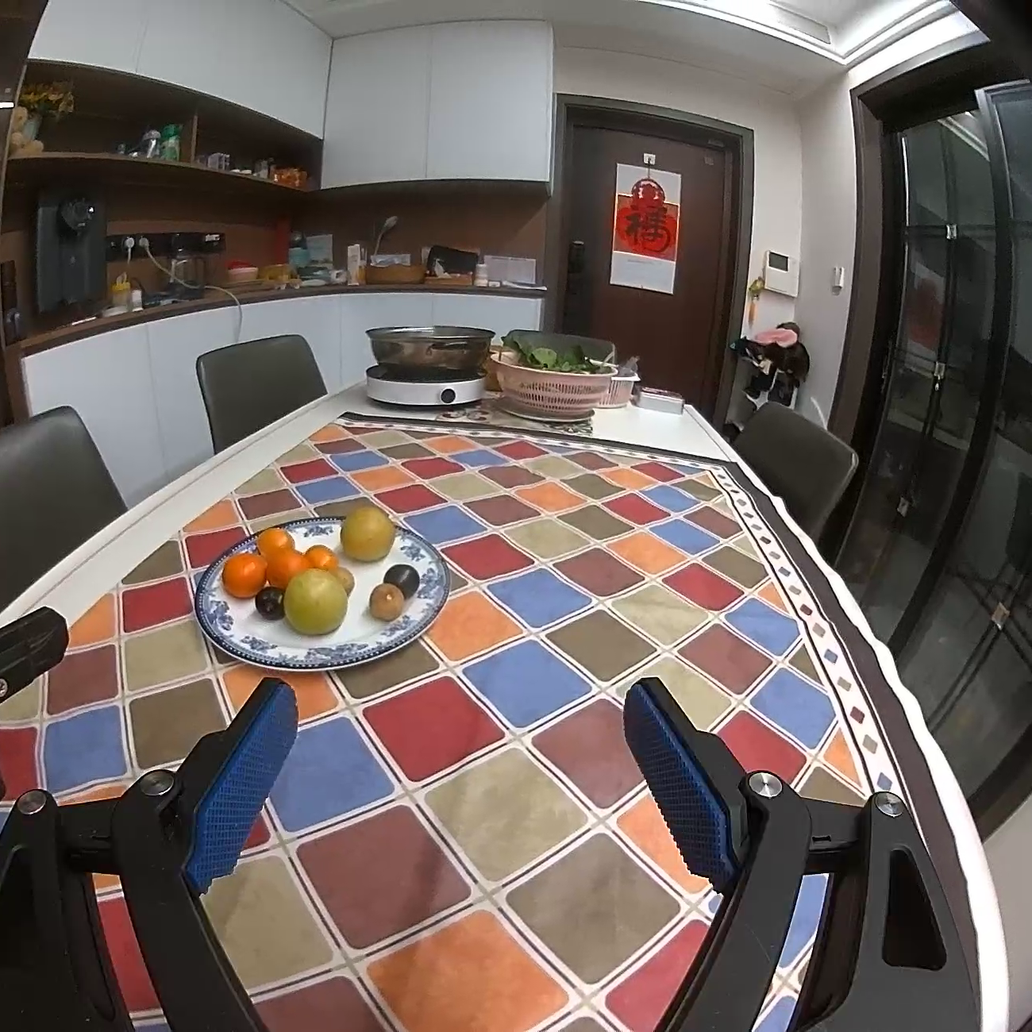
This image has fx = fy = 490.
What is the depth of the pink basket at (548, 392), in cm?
90.9
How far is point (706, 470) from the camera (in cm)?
73.3
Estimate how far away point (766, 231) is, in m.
1.628
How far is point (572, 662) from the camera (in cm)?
34.7
